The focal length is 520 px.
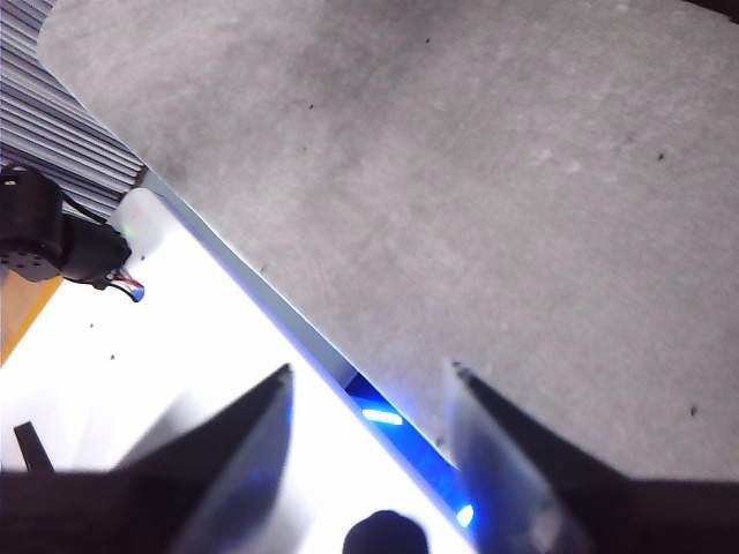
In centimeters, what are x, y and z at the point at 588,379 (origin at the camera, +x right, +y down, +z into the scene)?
(13.8, 6.9, 34.4)

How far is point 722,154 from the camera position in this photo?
33.8cm

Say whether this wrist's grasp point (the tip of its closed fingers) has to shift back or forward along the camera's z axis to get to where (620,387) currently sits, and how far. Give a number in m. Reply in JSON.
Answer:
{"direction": "forward", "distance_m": 0.201}

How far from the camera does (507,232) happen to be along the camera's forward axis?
38.7 cm

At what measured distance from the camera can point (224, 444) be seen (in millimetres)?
87

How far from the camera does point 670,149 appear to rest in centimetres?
35.1

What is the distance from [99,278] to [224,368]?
171mm

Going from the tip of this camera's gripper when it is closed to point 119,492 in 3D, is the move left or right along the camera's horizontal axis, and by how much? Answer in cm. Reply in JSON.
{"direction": "left", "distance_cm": 2.7}

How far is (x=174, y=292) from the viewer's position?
0.510 metres

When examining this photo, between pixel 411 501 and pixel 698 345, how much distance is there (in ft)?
0.707

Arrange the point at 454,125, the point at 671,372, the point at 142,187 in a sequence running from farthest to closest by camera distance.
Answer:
the point at 142,187
the point at 454,125
the point at 671,372

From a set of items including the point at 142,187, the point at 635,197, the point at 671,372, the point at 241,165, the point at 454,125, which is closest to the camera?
the point at 671,372

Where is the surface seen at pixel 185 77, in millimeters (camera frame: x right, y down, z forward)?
(-212, -216, 572)

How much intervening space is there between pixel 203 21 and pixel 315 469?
0.488 metres

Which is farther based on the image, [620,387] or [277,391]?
[620,387]

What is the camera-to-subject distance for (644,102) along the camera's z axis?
36.5 centimetres

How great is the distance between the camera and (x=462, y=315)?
38.9 centimetres

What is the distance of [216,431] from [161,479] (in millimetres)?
30

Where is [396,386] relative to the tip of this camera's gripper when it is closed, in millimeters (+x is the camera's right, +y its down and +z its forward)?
(14, 59, 265)

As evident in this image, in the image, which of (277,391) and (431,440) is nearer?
(277,391)

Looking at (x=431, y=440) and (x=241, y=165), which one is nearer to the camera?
(x=431, y=440)

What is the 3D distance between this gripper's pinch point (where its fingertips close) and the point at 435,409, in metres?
0.262

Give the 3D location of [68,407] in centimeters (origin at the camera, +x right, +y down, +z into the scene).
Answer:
(-32.1, 13.8, 54.1)

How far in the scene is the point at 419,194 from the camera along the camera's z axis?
1.392ft

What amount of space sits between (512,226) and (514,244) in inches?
0.53

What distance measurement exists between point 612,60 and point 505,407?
0.359 meters

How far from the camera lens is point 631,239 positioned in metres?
0.350
